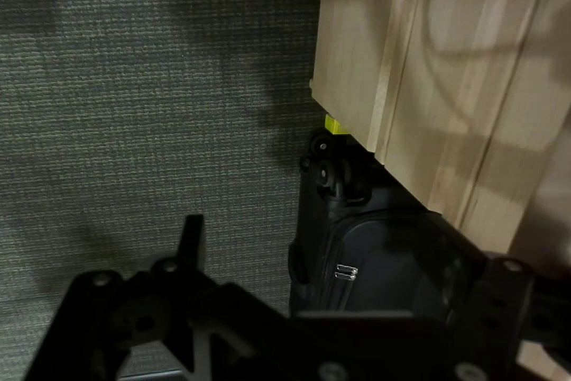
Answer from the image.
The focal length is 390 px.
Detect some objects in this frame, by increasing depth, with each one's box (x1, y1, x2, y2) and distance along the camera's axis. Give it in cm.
- black suitcase: [289, 130, 448, 320], 69.0 cm
- yellow object: [325, 114, 349, 134], 80.6 cm

